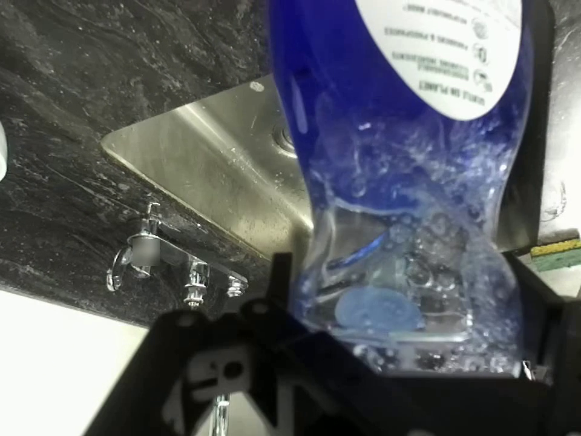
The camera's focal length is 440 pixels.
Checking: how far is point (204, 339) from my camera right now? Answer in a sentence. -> In camera coordinates, point (204, 339) has a depth of 4.4 in.
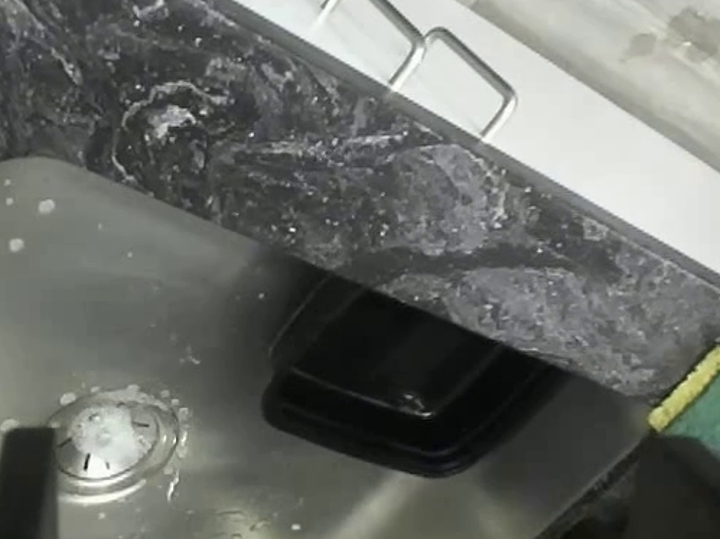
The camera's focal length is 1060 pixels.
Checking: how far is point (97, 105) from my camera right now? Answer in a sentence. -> In camera coordinates, point (97, 105) has a depth of 17.4 in.
